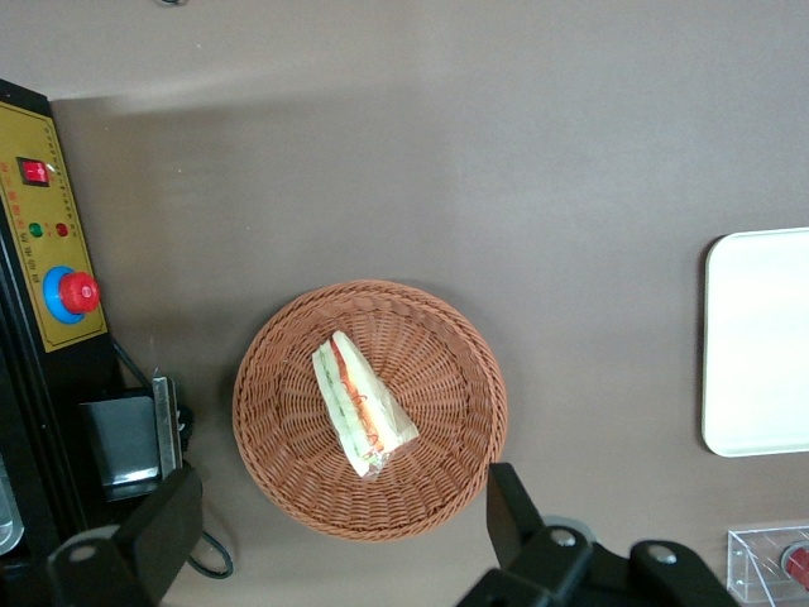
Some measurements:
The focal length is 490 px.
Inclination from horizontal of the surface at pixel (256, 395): 60 degrees
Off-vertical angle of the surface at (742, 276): 89 degrees
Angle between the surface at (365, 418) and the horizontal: 45 degrees
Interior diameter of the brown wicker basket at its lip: 27.5 cm
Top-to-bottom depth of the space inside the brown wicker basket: 4.3 cm
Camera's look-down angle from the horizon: 81 degrees
